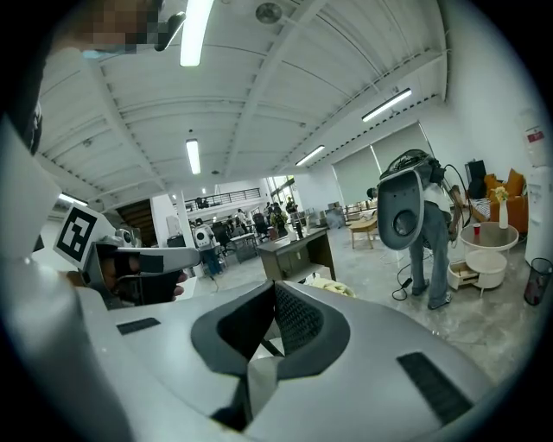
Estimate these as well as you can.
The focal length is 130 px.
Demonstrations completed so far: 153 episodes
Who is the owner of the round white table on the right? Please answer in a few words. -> Cannot be determined from the photo.
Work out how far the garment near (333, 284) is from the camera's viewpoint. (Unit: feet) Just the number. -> 1.1
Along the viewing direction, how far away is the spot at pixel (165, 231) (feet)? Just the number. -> 11.7
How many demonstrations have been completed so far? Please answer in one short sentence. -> A total of 153 episodes have been completed so far.
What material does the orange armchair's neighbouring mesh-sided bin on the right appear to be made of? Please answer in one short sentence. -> The bin appears to be made of metal mesh.
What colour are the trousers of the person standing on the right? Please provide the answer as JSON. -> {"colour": "blue"}
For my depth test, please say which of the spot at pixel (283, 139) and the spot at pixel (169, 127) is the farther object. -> spot at pixel (283, 139)
